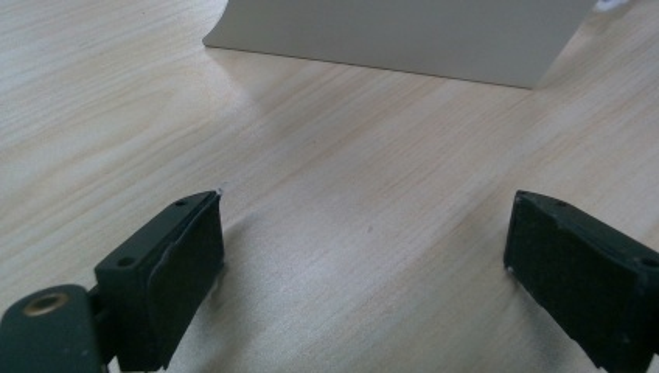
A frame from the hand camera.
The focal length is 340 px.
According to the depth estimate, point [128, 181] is 0.117 m from the camera.
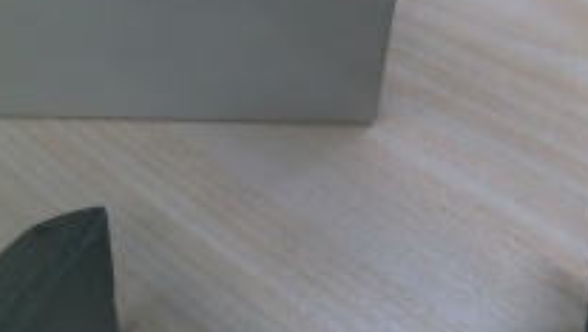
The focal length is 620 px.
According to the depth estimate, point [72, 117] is 0.131 m from the camera.
